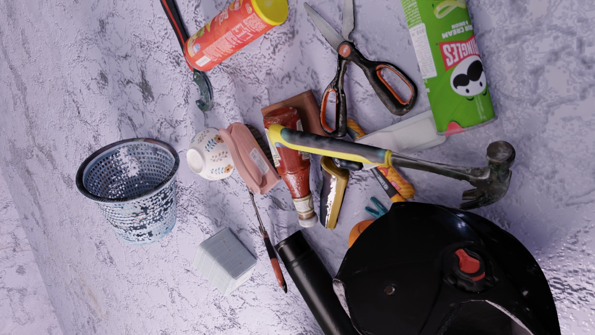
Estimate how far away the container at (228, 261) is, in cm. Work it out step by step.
Opposite edges: (204, 240), (243, 283)
Actual span parallel to the image plane ≈ 13.1 cm
Span in the image = √((243 − 204)² + (283 − 240)²) = 58 px
Focal length ≈ 430 px
Depth = focal length × actual span / span in the image = 430 × 13.1 / 58 = 97.1 cm
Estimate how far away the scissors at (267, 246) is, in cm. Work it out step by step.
Opposite edges: (250, 189), (285, 292)
Actual span parallel to the image plane ≈ 21.1 cm
Span in the image = √((285 − 250)² + (292 − 189)²) = 109 px
Depth = focal length × actual span / span in the image = 430 × 21.1 / 109 = 83.2 cm
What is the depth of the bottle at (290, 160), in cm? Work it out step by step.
Opposite edges: (278, 108), (308, 227)
Actual span parallel to the image plane ≈ 20.3 cm
Span in the image = √((308 − 278)² + (227 − 108)²) = 123 px
Depth = focal length × actual span / span in the image = 430 × 20.3 / 123 = 71.0 cm
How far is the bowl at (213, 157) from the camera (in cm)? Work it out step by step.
Opposite edges: (210, 128), (210, 180)
Actual span parallel to the image plane ≈ 11.0 cm
Span in the image = 180 − 128 = 52 px
Depth = focal length × actual span / span in the image = 430 × 11.0 / 52 = 91.0 cm
